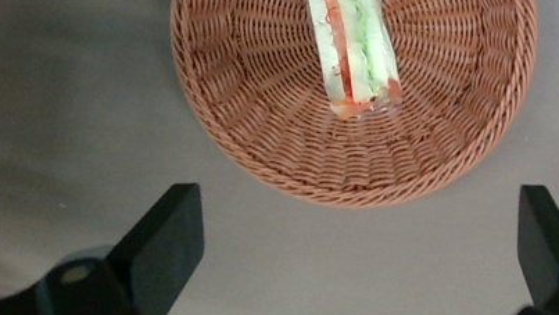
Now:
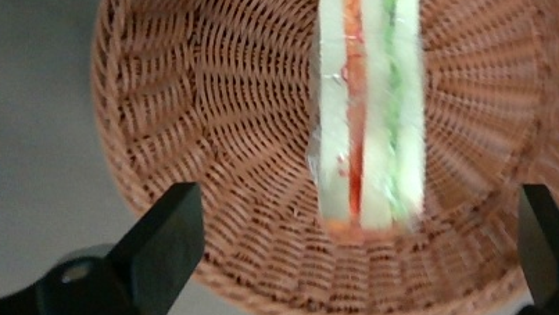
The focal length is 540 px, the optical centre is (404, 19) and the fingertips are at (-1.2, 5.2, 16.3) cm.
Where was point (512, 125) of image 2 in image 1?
[463, 35]
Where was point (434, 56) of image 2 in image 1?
[394, 0]
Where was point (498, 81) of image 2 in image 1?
[444, 6]
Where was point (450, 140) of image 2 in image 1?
[423, 56]
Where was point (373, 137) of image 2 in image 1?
[352, 50]
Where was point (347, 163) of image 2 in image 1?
[338, 68]
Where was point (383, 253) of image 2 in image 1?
[400, 146]
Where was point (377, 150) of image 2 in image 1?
[356, 57]
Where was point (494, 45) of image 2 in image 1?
out of view
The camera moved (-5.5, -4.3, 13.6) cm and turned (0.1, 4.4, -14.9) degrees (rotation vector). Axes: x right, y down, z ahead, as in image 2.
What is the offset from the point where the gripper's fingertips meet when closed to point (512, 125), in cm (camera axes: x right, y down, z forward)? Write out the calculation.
Match in image 1: (463, 35)
Lens distortion: small
With the camera's turn undone = (463, 35) rotated by (-0.1, -4.4, 14.9) degrees = (416, 45)
Disparity in x = 416 - 512 = -96 px
Pixels from centre = 416 - 404 = 12 px
Depth = (focal length * move right - pixels from centre * move ahead) / disparity = (540 * (-5.5) - 12 * 13.6) / (-96) = (-2970 - 163.2) / (-96) = -3133.2 / (-96) = 32.6 cm
Right of the camera = (x - centre x) * depth / focal length = (512 - 404) * 32.6 / 540 = 6.5 cm
Down from the camera = (y - centre y) * depth / focal length = (125 - 19) * 32.6 / 540 = 6.4 cm
Offset = (right, down, depth) - fingertips = (6.5, 6.4, 32.6) - (-1.2, 5.2, 16.3) = (7.7, 1.2, 16.3) cm
If I closed now, would that point be between the fingertips? no
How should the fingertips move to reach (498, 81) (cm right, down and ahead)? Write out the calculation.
Match in image 1: (444, 6)
Lens distortion: small
With the camera's turn undone = (444, 6) rotated by (-0.1, -4.4, 14.9) degrees = (405, 12)
Disparity in x = 405 - 498 = -93 px
Pixels from centre = 405 - 404 = 1 px
Depth = (focal length * move right - pixels from centre * move ahead) / disparity = (540 * (-5.5) - 1 * 13.6) / (-93) = (-2970 - 13.6) / (-93) = -2983.6 / (-93) = 32.1 cm
Right of the camera = (x - centre x) * depth / focal length = (498 - 404) * 32.1 / 540 = 5.6 cm
Down from the camera = (y - centre y) * depth / focal length = (81 - 19) * 32.1 / 540 = 3.7 cm
Offset = (right, down, depth) - fingertips = (5.6, 3.7, 32.1) - (-1.2, 5.2, 16.3) = (6.8, -1.5, 15.8) cm
If I closed now, would that point be between the fingertips? no
